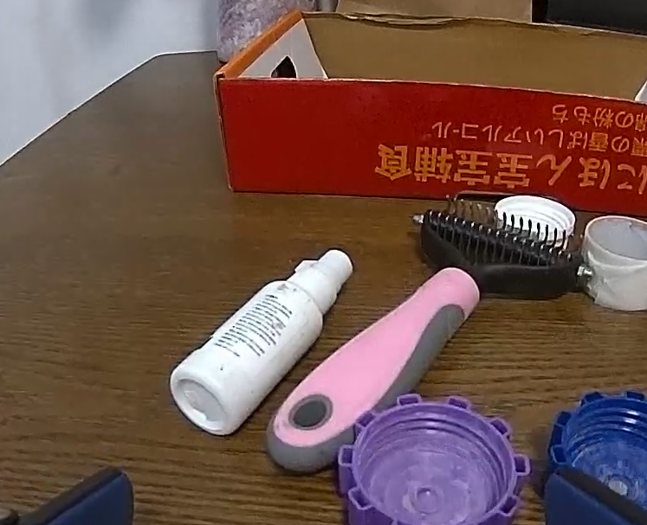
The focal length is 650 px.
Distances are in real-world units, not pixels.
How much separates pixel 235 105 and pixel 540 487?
25.2 cm

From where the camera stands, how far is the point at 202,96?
0.557m

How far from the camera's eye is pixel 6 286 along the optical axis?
302mm

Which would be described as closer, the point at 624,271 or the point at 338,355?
the point at 338,355

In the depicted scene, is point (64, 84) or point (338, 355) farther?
point (64, 84)

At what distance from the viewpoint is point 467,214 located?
0.997 feet

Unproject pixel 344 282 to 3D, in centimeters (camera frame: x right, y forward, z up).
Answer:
(0.9, 29.1, -0.9)

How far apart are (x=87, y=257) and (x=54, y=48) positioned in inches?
23.29

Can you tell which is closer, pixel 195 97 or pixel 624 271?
pixel 624 271

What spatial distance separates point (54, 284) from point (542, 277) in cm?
22.9

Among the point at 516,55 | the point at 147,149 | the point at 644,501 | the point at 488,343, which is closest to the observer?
the point at 644,501

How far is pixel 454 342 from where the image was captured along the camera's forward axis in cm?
25.3

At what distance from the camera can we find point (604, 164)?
0.327m

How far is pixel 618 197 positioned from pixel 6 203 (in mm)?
378

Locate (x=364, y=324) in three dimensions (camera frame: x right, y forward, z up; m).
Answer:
(0.017, 0.264, -0.025)

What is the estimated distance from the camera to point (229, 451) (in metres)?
0.206

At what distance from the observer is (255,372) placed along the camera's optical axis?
0.208m

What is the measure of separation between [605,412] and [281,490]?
0.106 m

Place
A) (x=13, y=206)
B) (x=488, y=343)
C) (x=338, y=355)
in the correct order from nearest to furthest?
(x=338, y=355) < (x=488, y=343) < (x=13, y=206)

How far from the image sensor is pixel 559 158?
0.330 meters

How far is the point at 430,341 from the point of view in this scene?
0.225 meters

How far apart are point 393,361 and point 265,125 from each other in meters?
0.183

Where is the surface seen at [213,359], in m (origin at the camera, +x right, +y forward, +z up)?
(-0.035, 0.204, -0.031)
